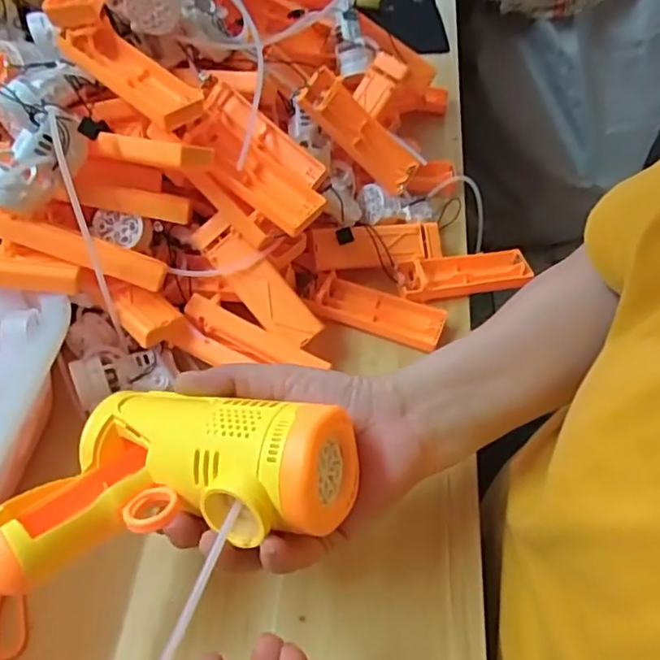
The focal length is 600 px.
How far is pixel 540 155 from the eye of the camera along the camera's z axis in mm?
1243

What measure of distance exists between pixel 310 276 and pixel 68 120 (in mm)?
201

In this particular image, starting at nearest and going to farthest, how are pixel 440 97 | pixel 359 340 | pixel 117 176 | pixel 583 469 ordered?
1. pixel 583 469
2. pixel 117 176
3. pixel 359 340
4. pixel 440 97

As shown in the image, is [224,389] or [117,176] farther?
[117,176]

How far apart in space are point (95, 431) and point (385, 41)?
438 millimetres

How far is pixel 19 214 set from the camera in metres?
0.366

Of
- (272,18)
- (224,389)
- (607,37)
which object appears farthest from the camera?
(607,37)

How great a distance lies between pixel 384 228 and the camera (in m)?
0.483

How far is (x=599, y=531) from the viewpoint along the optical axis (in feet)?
0.801

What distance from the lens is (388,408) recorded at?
0.991 feet

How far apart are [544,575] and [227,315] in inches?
9.82

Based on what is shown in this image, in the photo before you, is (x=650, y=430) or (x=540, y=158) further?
(x=540, y=158)

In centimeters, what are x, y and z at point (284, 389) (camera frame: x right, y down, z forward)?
(-2.3, 3.0, 30.5)

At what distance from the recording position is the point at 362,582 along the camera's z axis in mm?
343

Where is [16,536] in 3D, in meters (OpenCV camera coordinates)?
(-0.128, 0.084, 0.247)

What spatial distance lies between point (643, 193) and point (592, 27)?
0.986 m

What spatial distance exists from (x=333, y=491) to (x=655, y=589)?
131mm

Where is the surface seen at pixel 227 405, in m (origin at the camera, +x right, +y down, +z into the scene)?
(-0.048, 0.036, 0.282)

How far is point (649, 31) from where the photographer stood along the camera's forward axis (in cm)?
118.9

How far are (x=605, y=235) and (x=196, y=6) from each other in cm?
31.9

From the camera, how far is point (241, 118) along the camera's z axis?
439mm

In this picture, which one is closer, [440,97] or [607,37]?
[440,97]

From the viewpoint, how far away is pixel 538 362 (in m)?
0.340
